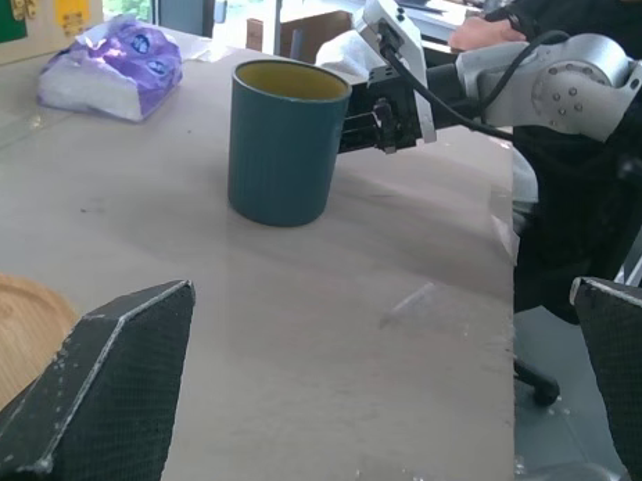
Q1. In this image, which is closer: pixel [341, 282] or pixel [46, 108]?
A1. pixel [341, 282]

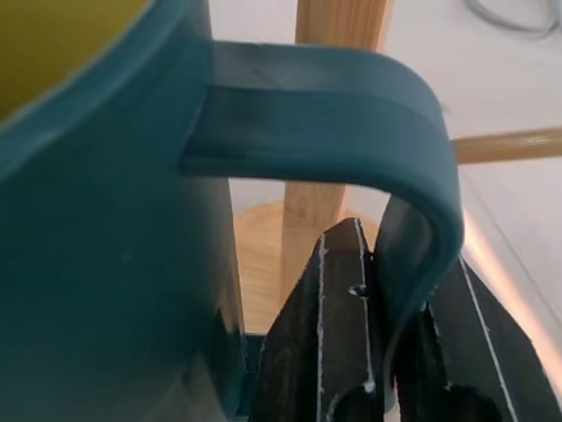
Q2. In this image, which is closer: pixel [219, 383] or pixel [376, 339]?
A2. pixel [376, 339]

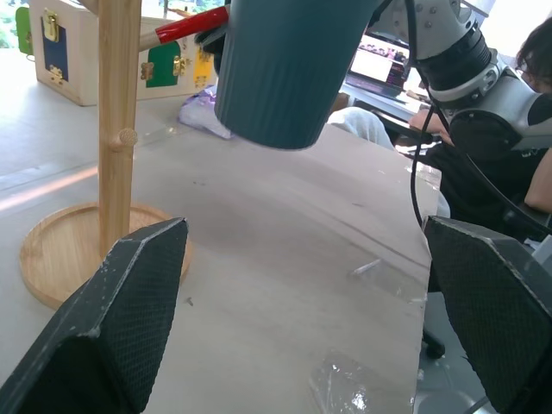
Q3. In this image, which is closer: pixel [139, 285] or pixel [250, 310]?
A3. pixel [139, 285]

